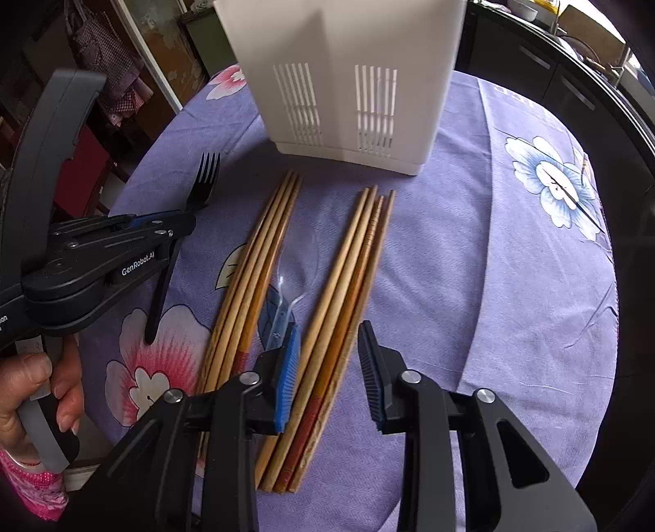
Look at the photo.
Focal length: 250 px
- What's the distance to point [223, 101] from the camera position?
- 10.9 inches from the camera.
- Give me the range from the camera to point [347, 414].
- Looks like 5.5 inches.
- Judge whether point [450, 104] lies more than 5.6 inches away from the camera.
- yep
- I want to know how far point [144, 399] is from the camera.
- Close to 6.1 inches.
